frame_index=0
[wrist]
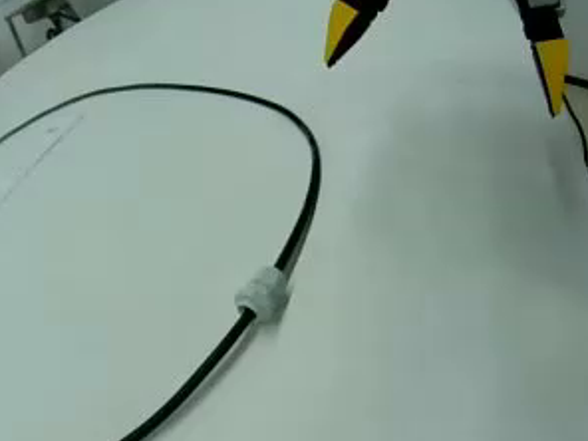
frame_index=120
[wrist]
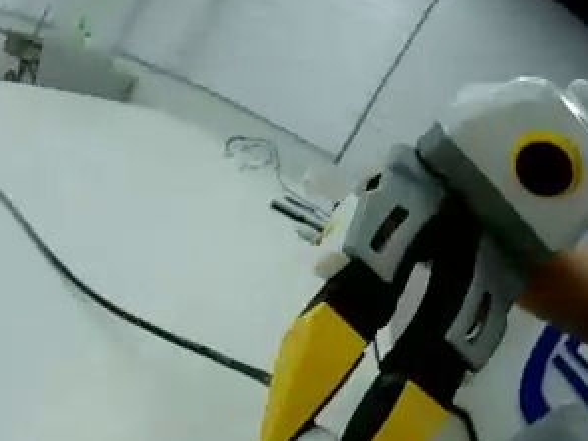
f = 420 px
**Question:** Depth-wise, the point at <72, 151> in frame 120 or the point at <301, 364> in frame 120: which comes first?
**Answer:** The point at <301, 364> in frame 120.

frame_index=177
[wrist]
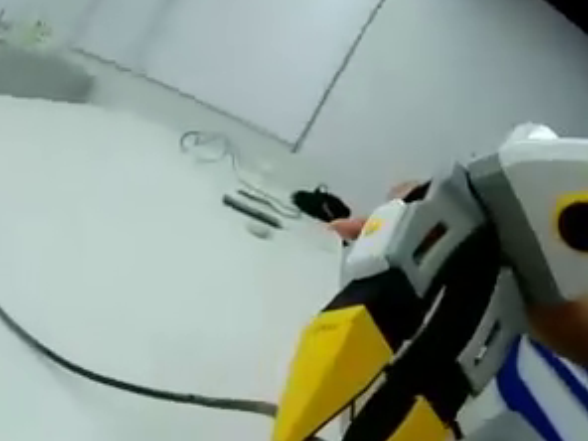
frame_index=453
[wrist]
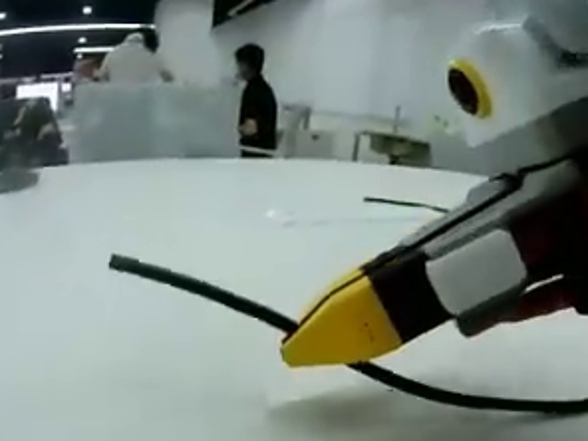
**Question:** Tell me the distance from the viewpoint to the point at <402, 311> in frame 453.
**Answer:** 140 millimeters.

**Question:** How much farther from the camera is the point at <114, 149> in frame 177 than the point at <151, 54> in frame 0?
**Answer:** 425 millimeters.

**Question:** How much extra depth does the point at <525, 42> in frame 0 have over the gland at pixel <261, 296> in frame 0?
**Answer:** 339 millimeters.

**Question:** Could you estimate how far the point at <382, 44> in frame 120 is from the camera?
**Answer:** 2248 millimeters.

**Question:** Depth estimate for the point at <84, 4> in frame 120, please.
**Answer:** 2498 millimeters.

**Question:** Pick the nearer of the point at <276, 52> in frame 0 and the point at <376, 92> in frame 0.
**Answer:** The point at <376, 92> in frame 0.

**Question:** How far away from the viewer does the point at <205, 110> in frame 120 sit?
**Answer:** 2468 millimeters.

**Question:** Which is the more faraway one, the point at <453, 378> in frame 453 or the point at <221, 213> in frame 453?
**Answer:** The point at <221, 213> in frame 453.

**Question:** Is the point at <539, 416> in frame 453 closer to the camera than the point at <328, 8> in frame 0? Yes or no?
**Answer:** Yes.

